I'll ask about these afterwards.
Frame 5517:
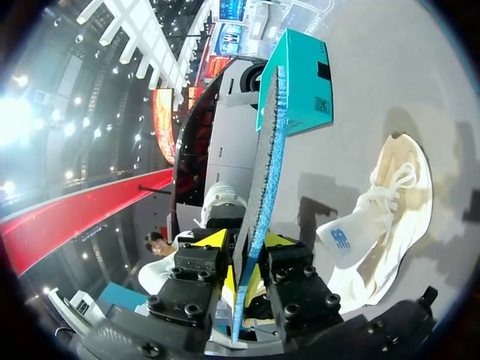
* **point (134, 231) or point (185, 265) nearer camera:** point (185, 265)
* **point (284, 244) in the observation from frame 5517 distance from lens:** 0.1 m
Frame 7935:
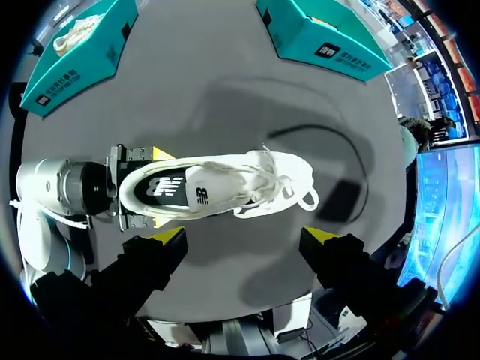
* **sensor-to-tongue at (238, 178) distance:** 0.2 m
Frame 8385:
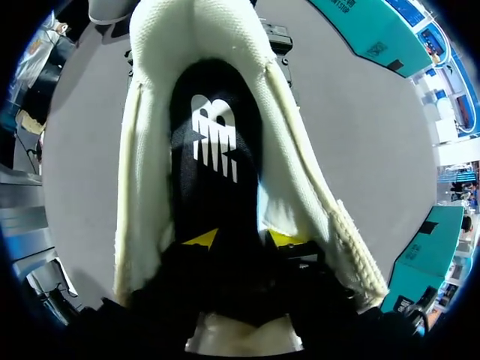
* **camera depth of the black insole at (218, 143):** 0.1 m
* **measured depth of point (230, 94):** 0.1 m
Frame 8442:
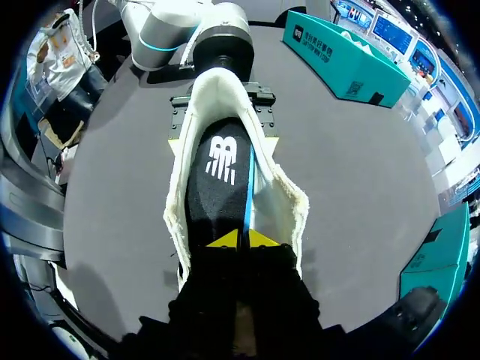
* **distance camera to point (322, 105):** 0.3 m
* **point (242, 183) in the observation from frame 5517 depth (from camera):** 2.7 m
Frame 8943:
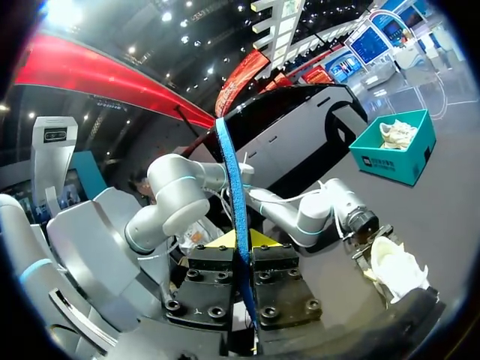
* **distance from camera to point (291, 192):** 2.7 m
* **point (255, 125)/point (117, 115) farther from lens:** point (117, 115)
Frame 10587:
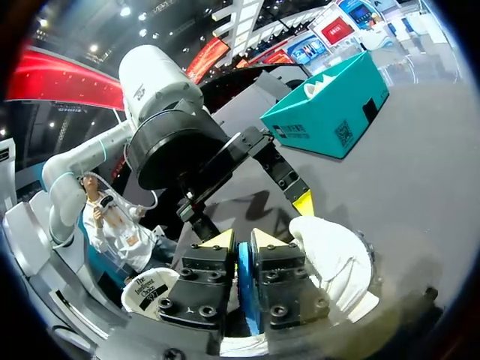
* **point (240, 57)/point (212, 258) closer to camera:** point (212, 258)
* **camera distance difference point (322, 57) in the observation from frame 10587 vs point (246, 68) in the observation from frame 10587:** 2.7 m
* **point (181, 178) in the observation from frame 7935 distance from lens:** 0.2 m
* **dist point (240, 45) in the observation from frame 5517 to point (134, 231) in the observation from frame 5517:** 8.4 m
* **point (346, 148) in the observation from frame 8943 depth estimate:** 2.4 m
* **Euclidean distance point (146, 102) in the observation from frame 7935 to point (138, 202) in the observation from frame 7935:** 0.2 m
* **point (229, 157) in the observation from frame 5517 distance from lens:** 2.7 m
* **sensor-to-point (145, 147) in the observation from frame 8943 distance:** 5.8 m
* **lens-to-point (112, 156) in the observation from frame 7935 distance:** 0.2 m
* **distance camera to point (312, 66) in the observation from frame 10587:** 5.3 m
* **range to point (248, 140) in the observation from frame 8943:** 2.6 m
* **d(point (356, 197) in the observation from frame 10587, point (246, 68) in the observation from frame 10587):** 2.7 m
